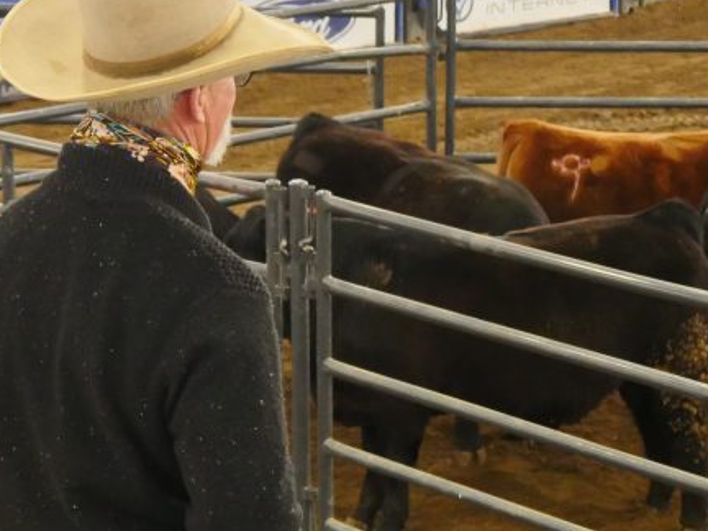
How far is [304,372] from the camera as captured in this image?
17.0 ft

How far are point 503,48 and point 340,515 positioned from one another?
346 cm

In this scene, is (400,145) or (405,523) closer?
(405,523)

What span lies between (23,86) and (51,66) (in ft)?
0.15

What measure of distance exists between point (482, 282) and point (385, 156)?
174 cm

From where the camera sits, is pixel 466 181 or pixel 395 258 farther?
pixel 466 181

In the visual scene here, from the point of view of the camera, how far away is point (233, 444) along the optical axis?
2.43 meters

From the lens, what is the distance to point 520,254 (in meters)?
4.60

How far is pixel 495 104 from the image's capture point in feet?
31.4

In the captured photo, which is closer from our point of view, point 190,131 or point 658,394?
point 190,131

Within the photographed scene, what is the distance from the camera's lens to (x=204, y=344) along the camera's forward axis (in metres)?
2.41

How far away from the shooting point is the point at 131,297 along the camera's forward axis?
8.04ft

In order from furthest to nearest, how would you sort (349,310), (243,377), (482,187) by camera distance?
(482,187), (349,310), (243,377)

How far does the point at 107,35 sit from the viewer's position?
2.52 meters

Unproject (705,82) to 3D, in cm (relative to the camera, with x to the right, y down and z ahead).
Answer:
(254, -132, 1444)

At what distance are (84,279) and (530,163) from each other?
6111 millimetres

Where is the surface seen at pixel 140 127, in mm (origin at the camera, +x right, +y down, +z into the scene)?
(-276, -178, 2533)

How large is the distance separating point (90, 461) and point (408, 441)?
3730mm

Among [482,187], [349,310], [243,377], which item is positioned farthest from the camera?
[482,187]

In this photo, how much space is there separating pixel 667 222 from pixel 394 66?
344 inches

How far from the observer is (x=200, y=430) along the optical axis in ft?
7.95

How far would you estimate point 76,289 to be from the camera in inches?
97.8

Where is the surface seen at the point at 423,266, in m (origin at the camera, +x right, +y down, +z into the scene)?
(0.22, 0.00, 6.20)
